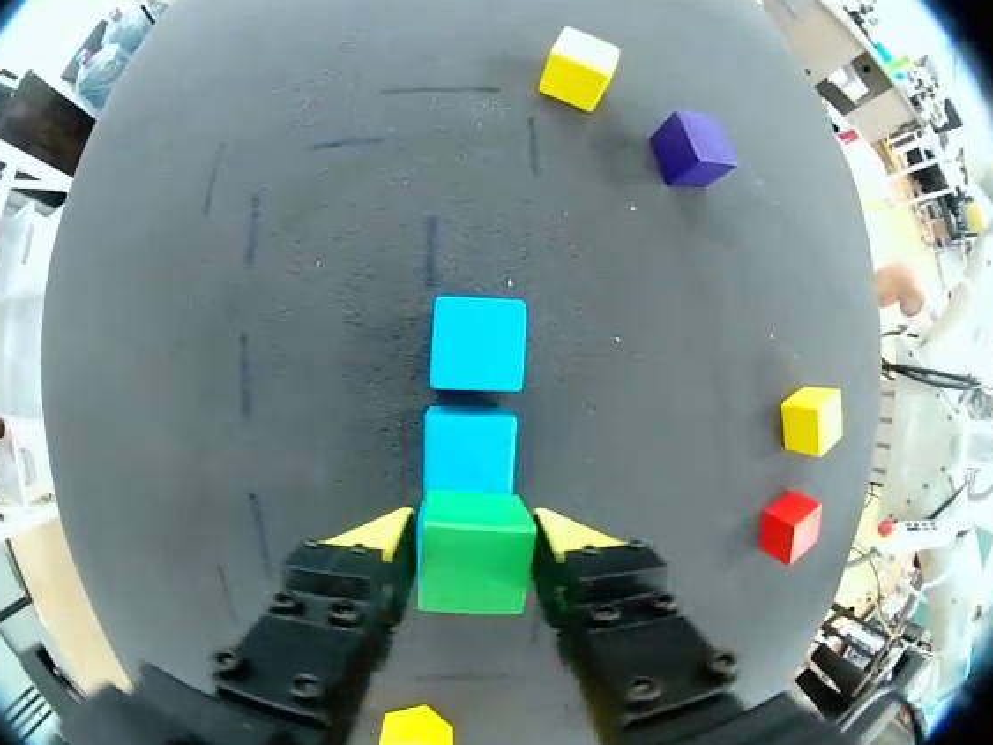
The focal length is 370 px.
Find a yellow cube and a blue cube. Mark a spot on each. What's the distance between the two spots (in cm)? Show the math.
Yellow cube: pixel (574, 66), depth ≈ 12.2 cm
Blue cube: pixel (477, 331), depth ≈ 11.8 cm
Difference across the image ≈ 13.5 cm
Depth difference = 12.2 - 11.8 = 0.4 cm
Straight-line distance = √(difference across the image² + depth difference²) = √(13.5² + 0.4²) = 13.5 cm
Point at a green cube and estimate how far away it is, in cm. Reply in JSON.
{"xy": [477, 537], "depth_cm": 8.9}
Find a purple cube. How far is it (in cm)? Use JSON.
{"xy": [695, 154], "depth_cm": 12.4}
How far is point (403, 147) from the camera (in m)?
0.14
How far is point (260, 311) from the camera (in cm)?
14.2
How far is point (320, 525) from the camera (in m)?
0.14
